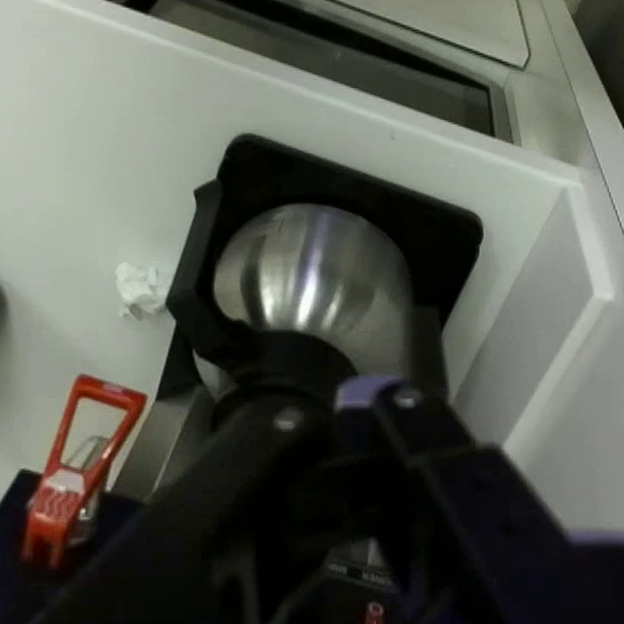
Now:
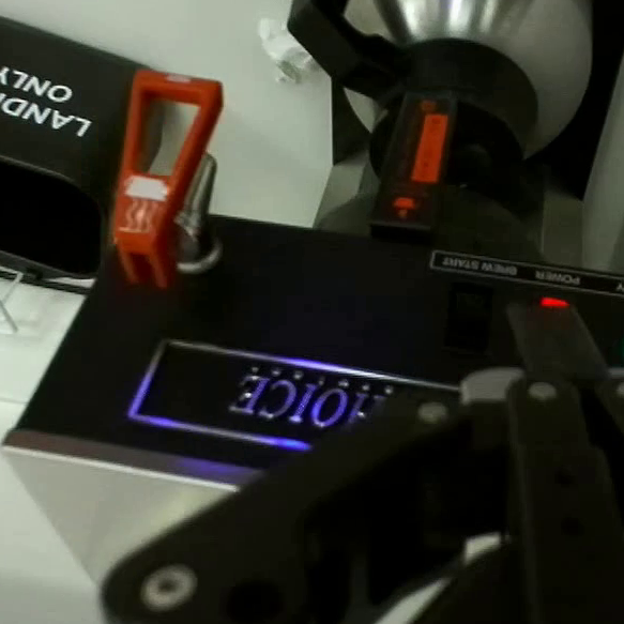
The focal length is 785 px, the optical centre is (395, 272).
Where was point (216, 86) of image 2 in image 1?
[141, 398]
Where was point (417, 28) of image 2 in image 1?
[272, 318]
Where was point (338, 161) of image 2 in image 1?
[163, 397]
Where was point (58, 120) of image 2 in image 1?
out of view
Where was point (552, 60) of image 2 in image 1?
[377, 361]
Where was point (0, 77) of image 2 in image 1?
out of view
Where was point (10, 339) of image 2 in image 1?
out of view
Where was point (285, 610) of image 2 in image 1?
on the gripper
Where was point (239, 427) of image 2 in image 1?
out of view
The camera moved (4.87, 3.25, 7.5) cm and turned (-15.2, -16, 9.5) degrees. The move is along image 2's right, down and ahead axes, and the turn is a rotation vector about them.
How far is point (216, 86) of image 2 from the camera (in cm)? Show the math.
In image 1: (141, 398)
Lens distortion: small
Without the rotation = (141, 398) rotated by (15.2, 16, -9.5) degrees = (376, 207)
Parallax in x = 376 − 216 = 160 px
Pixels from centre = 376 − 395 = -19 px
Depth = (focal length × move right − pixels from centre × move ahead) ÷ parallax = (785 × 4.87 − (-19) × 7.5) ÷ 160 = (3822.95 − (-142.5)) ÷ 160 = 3965.45 ÷ 160 = 24.8 cm
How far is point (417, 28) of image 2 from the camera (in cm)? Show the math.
In image 1: (272, 318)
Lens distortion: small
Without the rotation = (272, 318) rotated by (15.2, 16, -9.5) degrees = (485, 109)
Parallax in y = 109 − 28 = 81 px
Pixels from centre = 109 − 272 = -163 px
Depth = (focal length × move down − pixels from centre × move ahead) ÷ parallax = (785 × 3.25 − (-163) × 7.5) ÷ 81 = (2551.25 − (-1222.5)) ÷ 81 = 3773.75 ÷ 81 = 46.6 cm
